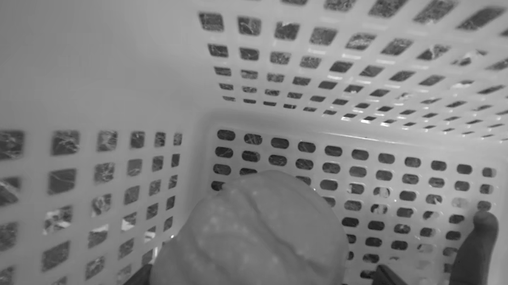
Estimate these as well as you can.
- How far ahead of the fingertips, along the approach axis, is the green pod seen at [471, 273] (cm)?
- 2.5 cm
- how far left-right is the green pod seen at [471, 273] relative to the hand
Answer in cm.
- right 11.8 cm
